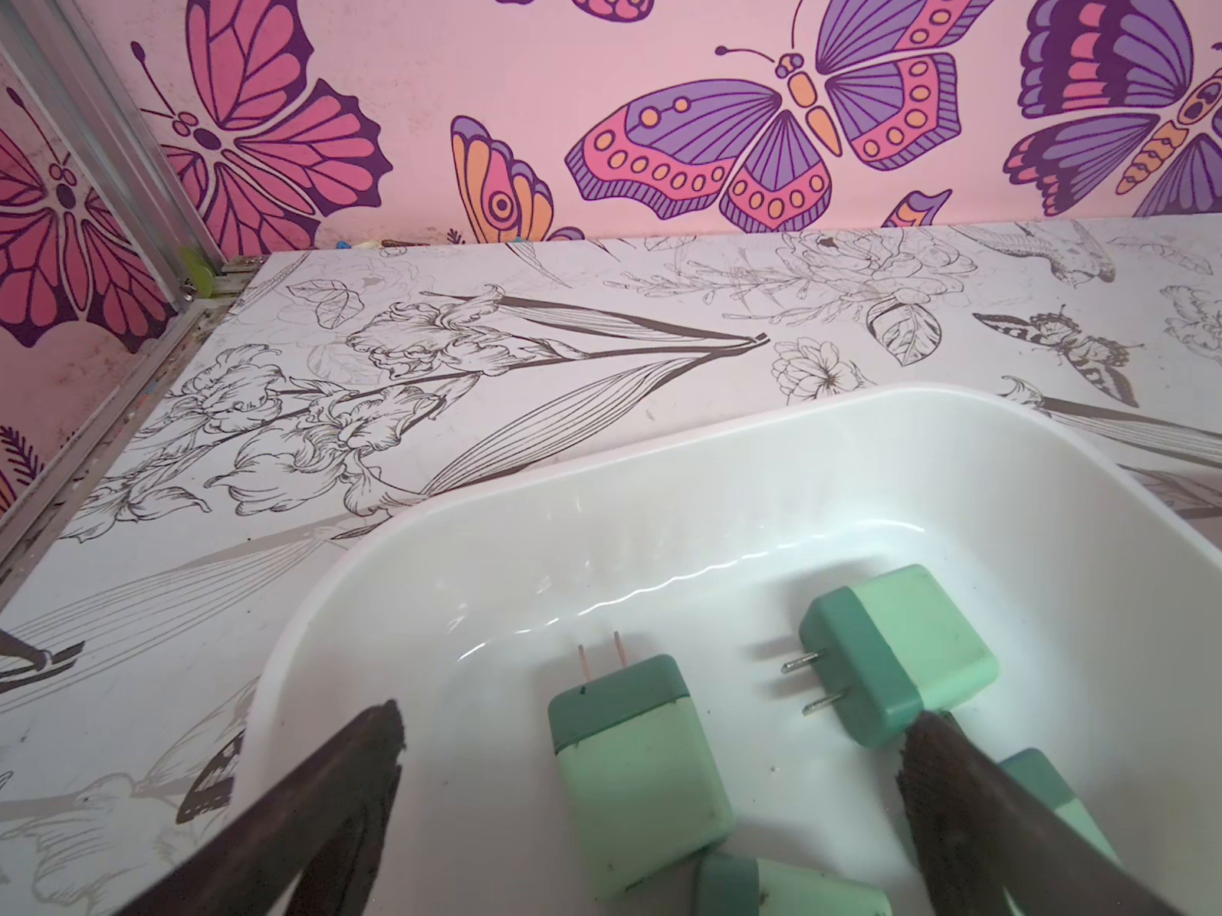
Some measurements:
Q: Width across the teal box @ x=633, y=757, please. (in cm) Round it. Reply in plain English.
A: 4 cm or so.
